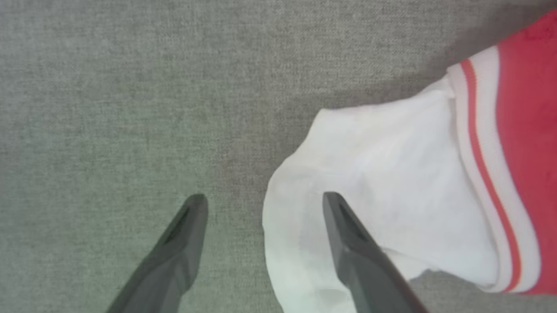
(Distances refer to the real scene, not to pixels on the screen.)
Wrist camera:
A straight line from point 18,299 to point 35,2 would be 5.0 inches long.
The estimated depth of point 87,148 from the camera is 4.5 inches.
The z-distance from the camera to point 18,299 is 4.7 inches.
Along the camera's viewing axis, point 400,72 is 4.6 inches out.
